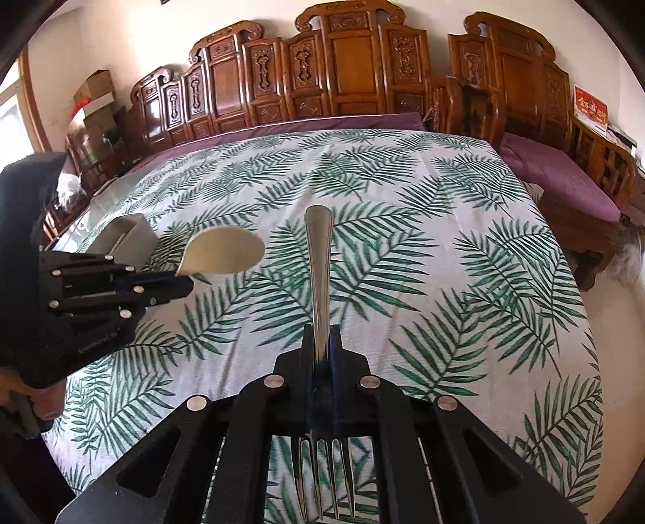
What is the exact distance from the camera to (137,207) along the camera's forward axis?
0.453 meters

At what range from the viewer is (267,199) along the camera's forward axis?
342 mm

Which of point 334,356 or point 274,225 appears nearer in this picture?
point 334,356

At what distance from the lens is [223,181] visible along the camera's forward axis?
42.0cm

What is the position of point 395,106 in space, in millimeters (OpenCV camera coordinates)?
(340, -757, 912)

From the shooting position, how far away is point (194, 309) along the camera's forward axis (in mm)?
228

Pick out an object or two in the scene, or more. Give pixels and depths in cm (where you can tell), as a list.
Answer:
- metal fork [319,274]
- spoon bowl [222,250]: 16.3 cm
- holder [129,238]: 26.0 cm

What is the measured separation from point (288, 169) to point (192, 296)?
27.3 centimetres

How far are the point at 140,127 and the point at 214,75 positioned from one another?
83.3 centimetres

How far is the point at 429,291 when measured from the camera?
0.203m

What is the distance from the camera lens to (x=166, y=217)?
365 millimetres

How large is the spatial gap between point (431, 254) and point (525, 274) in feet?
0.358

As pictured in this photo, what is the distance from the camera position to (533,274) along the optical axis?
191 millimetres

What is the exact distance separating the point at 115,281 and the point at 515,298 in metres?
0.331

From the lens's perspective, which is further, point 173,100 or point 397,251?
point 173,100

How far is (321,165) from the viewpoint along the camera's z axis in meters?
0.390

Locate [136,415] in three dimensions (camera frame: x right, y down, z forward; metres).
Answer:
(-0.172, 0.133, 0.153)

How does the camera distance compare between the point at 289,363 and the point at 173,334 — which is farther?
the point at 173,334
